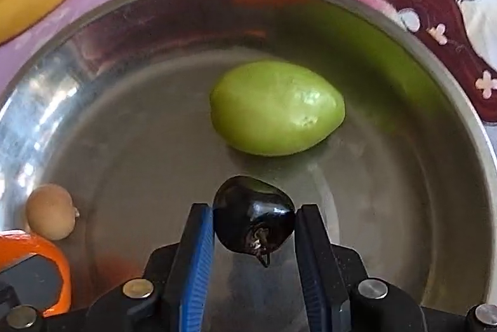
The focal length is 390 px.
[request] Cutting the print down the middle and keeping only the left piece, would you still have most of the steel bowl at (106, 115)?
[reply] yes
[request] To put the steel bowl at (106, 115) dead centre, is aiming the camera a bit more to the right the correct fix?
[reply] no
